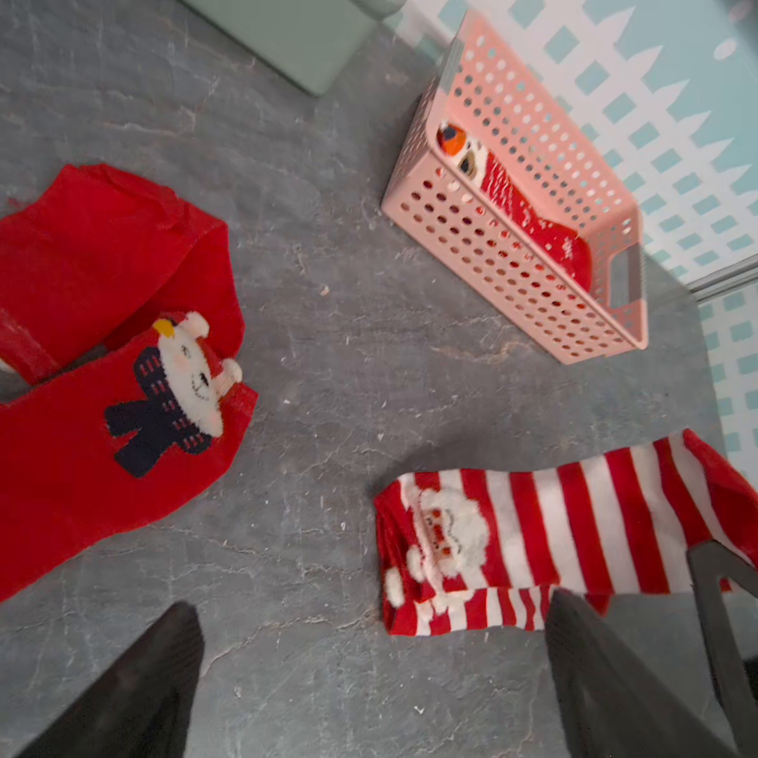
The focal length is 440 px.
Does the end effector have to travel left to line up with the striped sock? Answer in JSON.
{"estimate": false}
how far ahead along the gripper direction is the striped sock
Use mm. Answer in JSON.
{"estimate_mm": 140}
